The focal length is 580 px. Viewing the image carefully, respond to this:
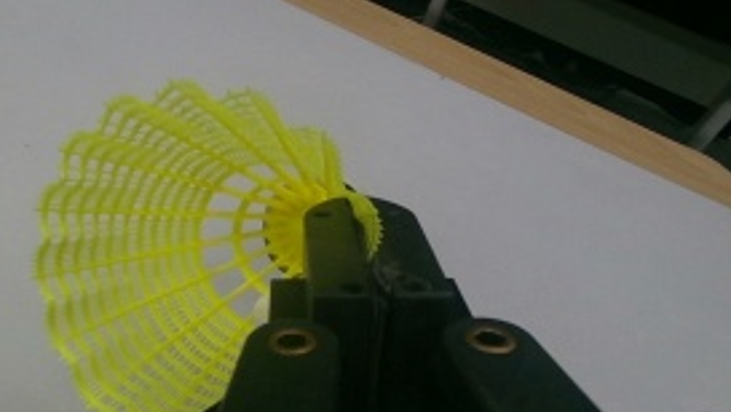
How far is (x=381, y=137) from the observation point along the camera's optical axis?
284mm

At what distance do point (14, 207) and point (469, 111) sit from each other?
232mm

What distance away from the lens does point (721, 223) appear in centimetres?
32.7

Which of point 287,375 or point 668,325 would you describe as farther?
point 668,325

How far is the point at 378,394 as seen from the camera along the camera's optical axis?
0.08 metres

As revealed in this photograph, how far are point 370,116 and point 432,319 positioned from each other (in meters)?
0.22

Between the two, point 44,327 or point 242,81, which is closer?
point 44,327

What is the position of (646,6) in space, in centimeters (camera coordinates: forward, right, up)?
(156.5, 71.0, 50.9)

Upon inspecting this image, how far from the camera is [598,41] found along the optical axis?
1622mm

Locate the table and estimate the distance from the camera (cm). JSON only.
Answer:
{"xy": [542, 236], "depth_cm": 27.0}

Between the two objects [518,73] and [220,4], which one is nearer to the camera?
[220,4]

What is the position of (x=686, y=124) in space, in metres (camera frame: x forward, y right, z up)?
(1.676, 0.865, 0.221)

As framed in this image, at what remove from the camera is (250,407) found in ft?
0.20

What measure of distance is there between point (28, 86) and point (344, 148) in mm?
139

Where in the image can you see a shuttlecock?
(167, 290)

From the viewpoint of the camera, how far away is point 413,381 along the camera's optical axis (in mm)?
81

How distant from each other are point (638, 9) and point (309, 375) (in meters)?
1.74

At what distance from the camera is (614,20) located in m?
1.58

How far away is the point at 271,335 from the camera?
73mm
